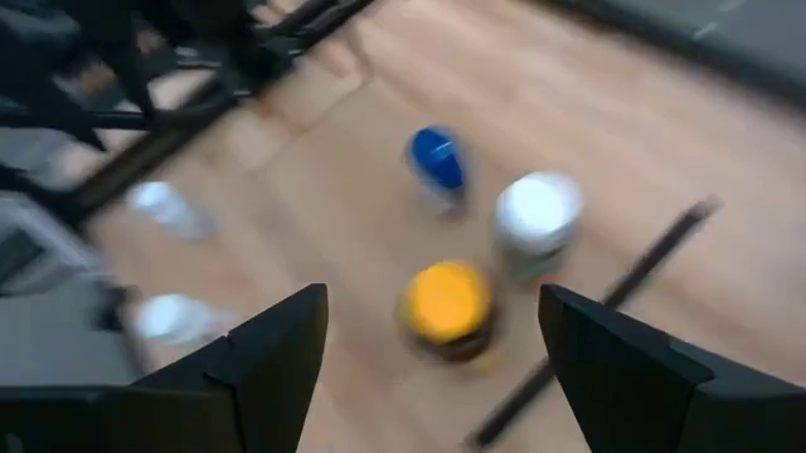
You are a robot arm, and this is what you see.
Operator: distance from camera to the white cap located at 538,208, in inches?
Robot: 11.4 inches.
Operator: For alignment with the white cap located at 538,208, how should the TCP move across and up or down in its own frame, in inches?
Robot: 3.4 inches right; 1.2 inches down.
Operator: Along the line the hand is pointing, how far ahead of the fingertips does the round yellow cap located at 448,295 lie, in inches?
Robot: 5.1 inches.
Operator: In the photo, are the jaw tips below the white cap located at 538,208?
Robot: Yes.
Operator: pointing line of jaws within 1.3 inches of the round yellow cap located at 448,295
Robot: No.
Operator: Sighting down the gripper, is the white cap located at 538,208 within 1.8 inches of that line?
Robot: No.
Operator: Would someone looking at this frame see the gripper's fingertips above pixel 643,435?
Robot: Yes.
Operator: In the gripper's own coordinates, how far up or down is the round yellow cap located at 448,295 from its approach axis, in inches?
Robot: 2.8 inches down.
